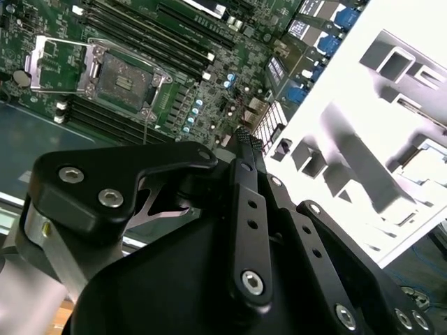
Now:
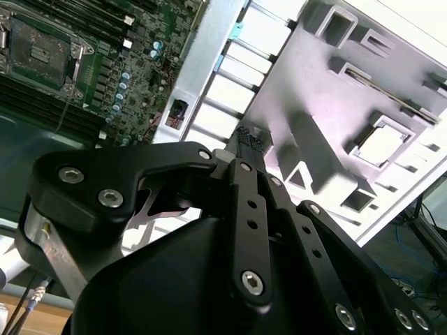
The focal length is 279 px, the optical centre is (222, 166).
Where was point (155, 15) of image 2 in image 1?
[232, 51]
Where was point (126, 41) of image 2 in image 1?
[205, 74]
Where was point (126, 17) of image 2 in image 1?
[209, 54]
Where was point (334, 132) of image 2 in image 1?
[379, 152]
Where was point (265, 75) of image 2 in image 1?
hidden
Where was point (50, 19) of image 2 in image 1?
[138, 54]
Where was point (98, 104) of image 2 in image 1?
[169, 125]
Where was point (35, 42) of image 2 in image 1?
[122, 72]
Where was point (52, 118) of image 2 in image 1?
[125, 137]
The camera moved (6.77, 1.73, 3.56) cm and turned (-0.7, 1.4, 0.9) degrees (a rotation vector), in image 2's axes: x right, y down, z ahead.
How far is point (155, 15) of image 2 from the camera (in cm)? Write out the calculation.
Same point in image 1: (232, 51)
Lens distortion: small
With the camera's turn undone = (232, 51) rotated by (0.7, -1.4, -0.9) degrees = (223, 47)
Disparity in x = 223 − 155 = 68 px
Pixels from centre = 223 − 222 = 1 px
Depth = (focal length × move right − pixels from centre × move ahead) ÷ disparity = (279 × 6.77 − 1 × 3.56) ÷ 68 = (1888.83 − 3.56) ÷ 68 = 1885.27 ÷ 68 = 27.7 cm
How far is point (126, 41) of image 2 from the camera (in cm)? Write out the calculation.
Same point in image 1: (205, 74)
Lens distortion: small
With the camera's turn undone = (205, 74) rotated by (0.7, -1.4, -0.9) degrees = (197, 70)
Disparity in x = 197 − 126 = 71 px
Pixels from centre = 197 − 222 = -25 px
Depth = (focal length × move right − pixels from centre × move ahead) ÷ disparity = (279 × 6.77 − (-25) × 3.56) ÷ 71 = (1888.83 − (-89)) ÷ 71 = 1977.83 ÷ 71 = 27.9 cm
